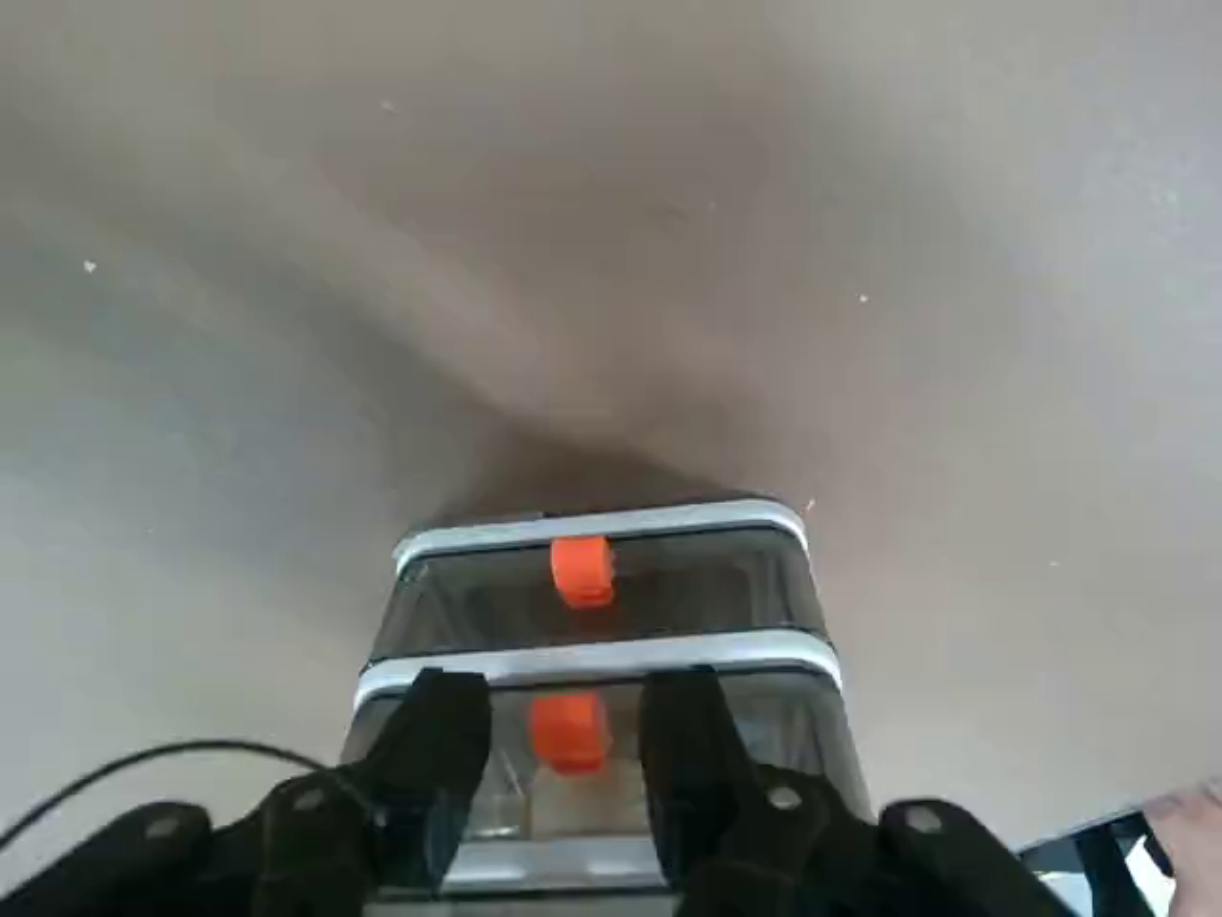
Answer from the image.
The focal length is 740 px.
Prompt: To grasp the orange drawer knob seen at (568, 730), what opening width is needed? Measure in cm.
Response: ~1.7 cm.

